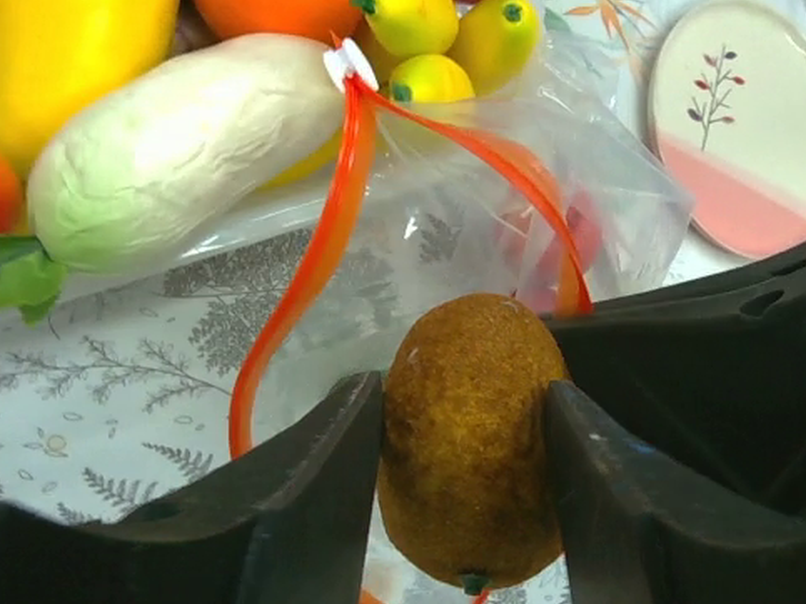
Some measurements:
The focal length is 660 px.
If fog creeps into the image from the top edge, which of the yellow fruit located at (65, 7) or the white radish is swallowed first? the yellow fruit
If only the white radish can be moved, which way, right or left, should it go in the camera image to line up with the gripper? right
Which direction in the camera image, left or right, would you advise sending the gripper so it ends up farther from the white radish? right
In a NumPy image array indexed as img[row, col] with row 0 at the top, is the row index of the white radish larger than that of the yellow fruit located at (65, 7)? yes
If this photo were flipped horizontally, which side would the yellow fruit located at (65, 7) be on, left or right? right
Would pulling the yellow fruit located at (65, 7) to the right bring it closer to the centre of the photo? yes
